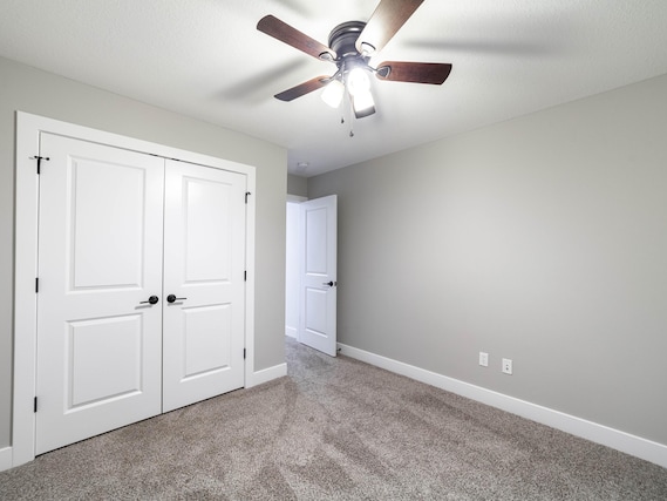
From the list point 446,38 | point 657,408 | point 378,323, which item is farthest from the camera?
point 378,323

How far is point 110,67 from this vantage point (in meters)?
1.86

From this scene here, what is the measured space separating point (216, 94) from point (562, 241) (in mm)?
2816

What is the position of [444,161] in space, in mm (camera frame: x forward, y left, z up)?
(3010, -1101, 884)

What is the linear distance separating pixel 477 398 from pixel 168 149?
3.41m

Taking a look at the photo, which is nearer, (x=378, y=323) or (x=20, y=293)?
(x=20, y=293)

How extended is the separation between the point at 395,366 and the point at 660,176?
8.66 ft

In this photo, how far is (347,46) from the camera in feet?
4.92

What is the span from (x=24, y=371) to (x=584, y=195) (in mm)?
3932

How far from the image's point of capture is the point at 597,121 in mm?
2191

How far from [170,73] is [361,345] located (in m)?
3.28

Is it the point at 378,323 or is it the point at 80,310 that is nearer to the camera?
the point at 80,310

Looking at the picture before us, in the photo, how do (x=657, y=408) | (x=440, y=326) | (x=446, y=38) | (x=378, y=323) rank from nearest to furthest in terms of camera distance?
(x=446, y=38) → (x=657, y=408) → (x=440, y=326) → (x=378, y=323)

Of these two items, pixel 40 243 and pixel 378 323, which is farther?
pixel 378 323

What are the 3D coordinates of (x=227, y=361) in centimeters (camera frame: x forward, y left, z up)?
(277, 99, -104)

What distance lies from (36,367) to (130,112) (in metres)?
1.86

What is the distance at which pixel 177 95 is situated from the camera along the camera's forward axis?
2202 millimetres

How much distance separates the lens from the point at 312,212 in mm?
4111

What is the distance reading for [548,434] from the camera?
2.22m

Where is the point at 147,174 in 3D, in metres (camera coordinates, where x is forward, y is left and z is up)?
(2.30, 1.45, 0.59)

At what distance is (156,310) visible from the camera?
7.74ft

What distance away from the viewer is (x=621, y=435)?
80.9 inches

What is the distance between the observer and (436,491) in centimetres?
165
